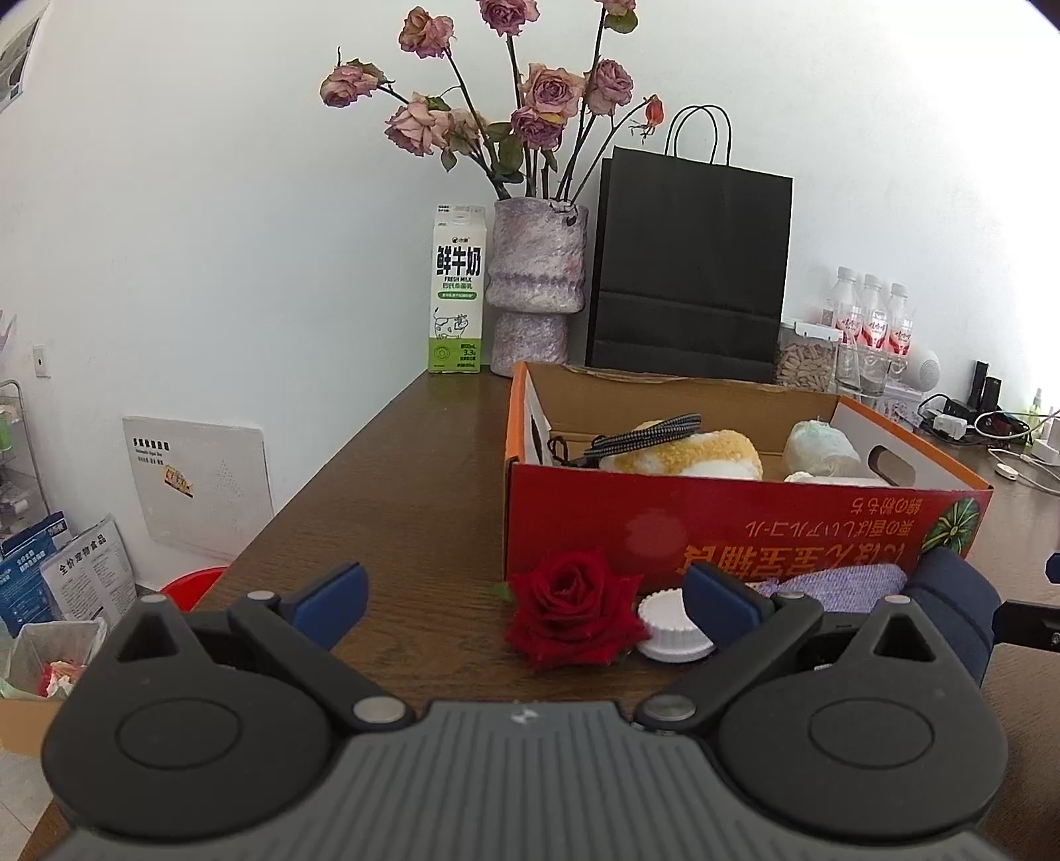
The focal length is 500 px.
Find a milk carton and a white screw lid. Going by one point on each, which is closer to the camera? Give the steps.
Milk carton: at (458, 267), depth ≈ 62.2 cm
White screw lid: at (675, 641), depth ≈ 18.9 cm
Compare the depths: 18.9 < 62.2
Answer: white screw lid
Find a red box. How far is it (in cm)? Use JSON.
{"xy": [653, 524], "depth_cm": 22.2}
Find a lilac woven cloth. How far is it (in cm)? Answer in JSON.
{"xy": [845, 590], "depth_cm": 19.9}
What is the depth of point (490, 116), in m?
0.63
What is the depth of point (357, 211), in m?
0.69
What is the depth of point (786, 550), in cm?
22.8
